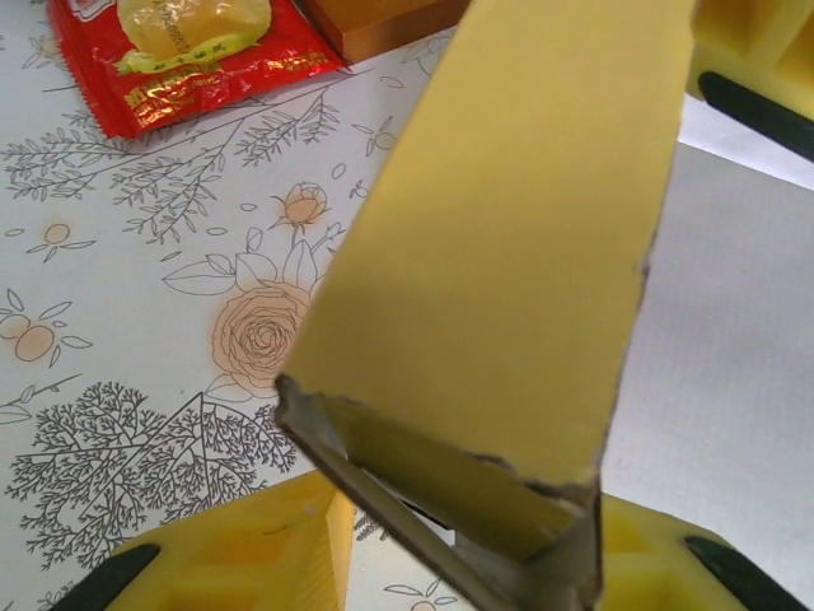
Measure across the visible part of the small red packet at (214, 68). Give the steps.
True size ≈ 10.5 cm
Edges: (70, 68), (333, 68)
Apparent size = 333 - 70 = 263 px
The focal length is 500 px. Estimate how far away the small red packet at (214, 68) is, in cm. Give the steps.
Depth = focal length · true size / apparent size = 500 · 10.5 / 263 = 20.0 cm
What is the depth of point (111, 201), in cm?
19.0
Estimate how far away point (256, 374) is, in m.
0.172
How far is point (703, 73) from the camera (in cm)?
8.2
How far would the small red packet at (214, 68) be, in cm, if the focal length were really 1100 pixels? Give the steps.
Depth = focal length · true size / apparent size = 1100 · 10.5 / 263 = 43.9 cm
